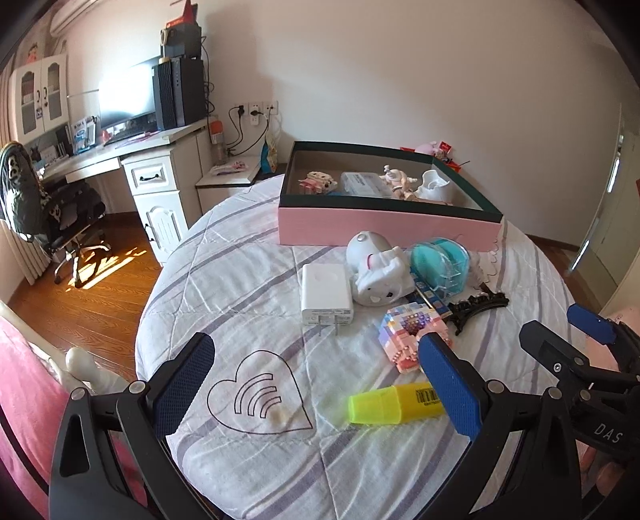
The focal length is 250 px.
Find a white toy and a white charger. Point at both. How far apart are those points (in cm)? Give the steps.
White toy: pixel (376, 272), depth ≈ 18.5 cm
White charger: pixel (326, 294), depth ≈ 18.5 cm
Gap in the image plane ≈ 4.2 cm
Depth gap = 18.5 − 18.5 = 0.0 cm
Straight-line distance = √(gap in the image plane² + depth gap²) = √(4.2² + 0.0²) = 4.2 cm
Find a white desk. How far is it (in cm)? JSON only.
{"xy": [152, 160], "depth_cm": 82.4}
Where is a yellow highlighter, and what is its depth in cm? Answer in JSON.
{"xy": [384, 404], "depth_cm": 12.5}
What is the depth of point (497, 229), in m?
0.25
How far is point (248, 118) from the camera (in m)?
1.19
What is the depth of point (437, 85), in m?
1.03
